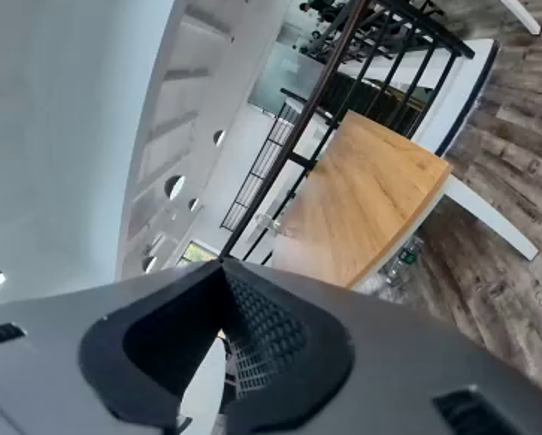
Measured from the camera, the farther of point 58,106 and point 141,63 is point 58,106.
Along the camera's viewing axis, point 123,23 is 1.0 m out.
Comparing point 32,268 and point 408,242, the more distant object is point 32,268.
Seen from the camera, point 32,257 lies at a depth of 2.3 m.
Point 339,144 appears at a camera distance of 1.2 m.
As the crow flies, point 339,144 to point 123,23 is 1.8 m.
Point 32,268 lies at a distance from point 408,242 of about 4.5 m.
